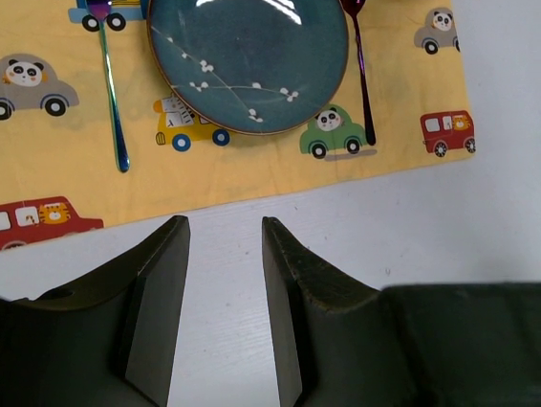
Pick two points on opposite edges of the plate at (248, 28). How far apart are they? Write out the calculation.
Physical size ≈ 20.9 cm
Edge pixels: (150, 40), (347, 40)
Apparent size = 347 - 150 = 197 px
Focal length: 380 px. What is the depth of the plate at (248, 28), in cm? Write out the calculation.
Depth = focal length · physical size / apparent size = 380 · 20.9 / 197 = 40.3 cm
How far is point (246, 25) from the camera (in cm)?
39.7
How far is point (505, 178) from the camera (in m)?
0.495
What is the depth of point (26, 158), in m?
0.342
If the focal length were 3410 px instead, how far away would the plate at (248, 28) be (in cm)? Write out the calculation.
Depth = focal length · physical size / apparent size = 3410 · 20.9 / 197 = 361.8 cm
